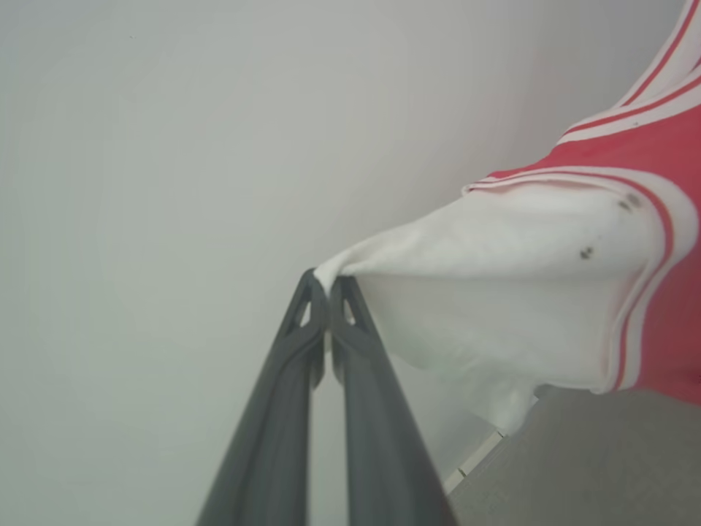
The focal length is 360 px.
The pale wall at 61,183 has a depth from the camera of 13 in.
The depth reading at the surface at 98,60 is 12 in.
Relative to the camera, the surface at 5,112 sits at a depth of 12 in.
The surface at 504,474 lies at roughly 16 in from the camera.
